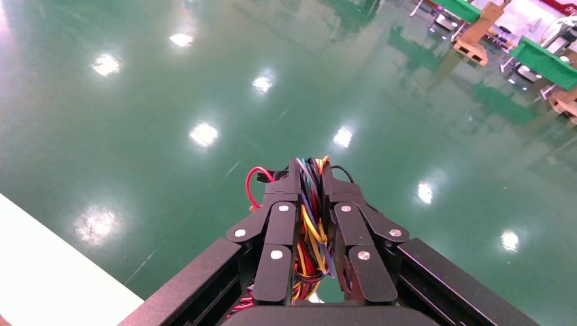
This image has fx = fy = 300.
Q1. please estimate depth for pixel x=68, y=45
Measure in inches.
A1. 64.9in

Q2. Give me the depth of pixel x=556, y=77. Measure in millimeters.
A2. 4990mm

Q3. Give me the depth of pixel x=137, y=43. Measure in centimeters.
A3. 188.3cm

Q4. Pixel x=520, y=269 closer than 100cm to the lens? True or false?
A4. false

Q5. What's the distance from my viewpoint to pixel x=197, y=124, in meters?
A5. 1.620m

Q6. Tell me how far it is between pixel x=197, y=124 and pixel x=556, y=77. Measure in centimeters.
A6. 618.6cm

